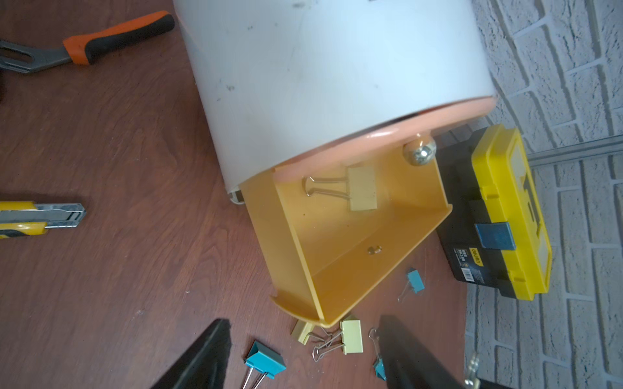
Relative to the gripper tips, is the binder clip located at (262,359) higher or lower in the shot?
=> lower
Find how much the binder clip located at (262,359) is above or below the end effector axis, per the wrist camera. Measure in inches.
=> down 8.3 inches
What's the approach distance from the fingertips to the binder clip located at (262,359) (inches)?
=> 3.9 inches
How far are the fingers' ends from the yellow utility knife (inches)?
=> 9.6 inches
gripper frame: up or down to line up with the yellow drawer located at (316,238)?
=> down
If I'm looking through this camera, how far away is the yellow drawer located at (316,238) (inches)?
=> 9.3 inches
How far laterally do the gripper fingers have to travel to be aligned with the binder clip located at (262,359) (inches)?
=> left 2.2 inches
